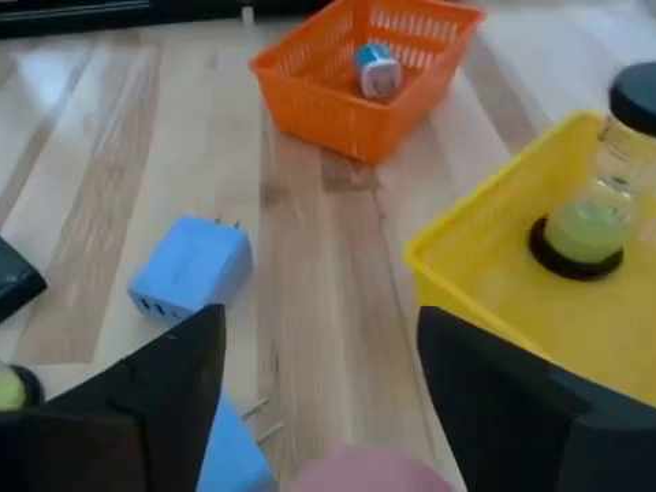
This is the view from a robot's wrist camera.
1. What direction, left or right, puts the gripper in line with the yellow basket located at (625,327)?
Right
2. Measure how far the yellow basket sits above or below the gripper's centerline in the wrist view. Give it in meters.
Down 0.057m
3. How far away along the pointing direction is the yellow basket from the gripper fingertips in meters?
~0.095m
